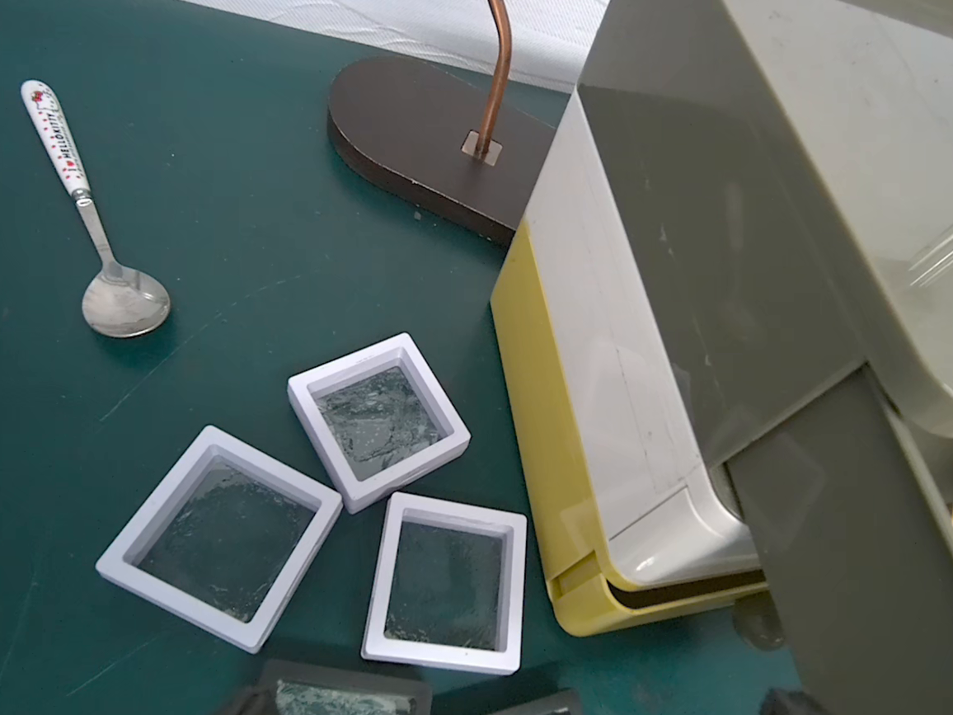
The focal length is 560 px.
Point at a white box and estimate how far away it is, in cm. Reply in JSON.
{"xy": [219, 453], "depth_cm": 25.2}
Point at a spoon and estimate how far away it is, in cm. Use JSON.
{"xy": [126, 305], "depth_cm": 26.6}
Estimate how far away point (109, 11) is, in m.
0.364
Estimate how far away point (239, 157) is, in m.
0.343
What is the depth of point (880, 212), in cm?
15.2
